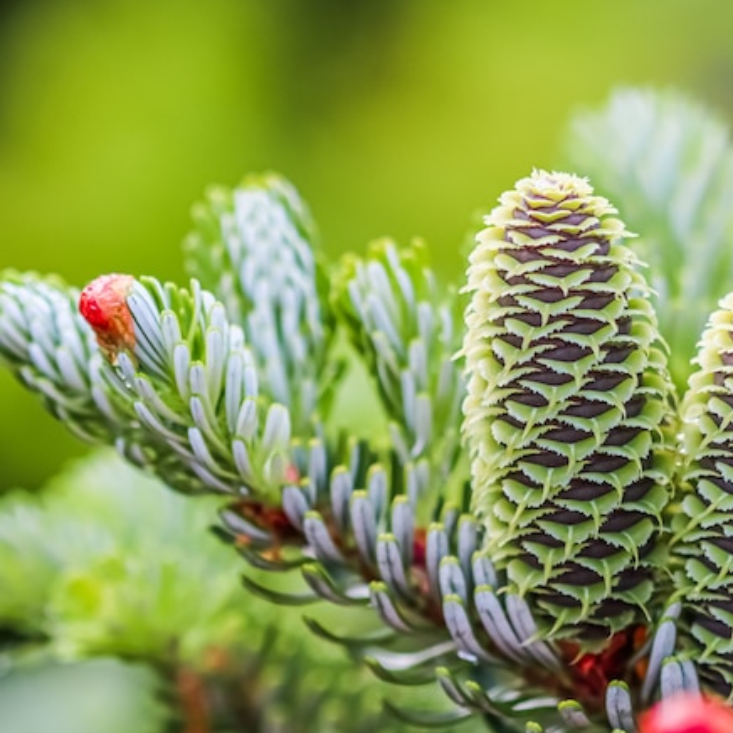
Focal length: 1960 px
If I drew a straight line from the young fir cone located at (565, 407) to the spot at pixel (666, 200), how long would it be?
The estimated distance from the spot at pixel (666, 200) to the young fir cone located at (565, 407) is 3.8 inches.

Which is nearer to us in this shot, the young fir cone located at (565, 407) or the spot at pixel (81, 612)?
Depth-wise, of the young fir cone located at (565, 407) and the spot at pixel (81, 612), the nearer is the young fir cone located at (565, 407).

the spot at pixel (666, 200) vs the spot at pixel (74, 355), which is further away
Of the spot at pixel (666, 200) and the spot at pixel (74, 355), the one sitting further away is the spot at pixel (666, 200).

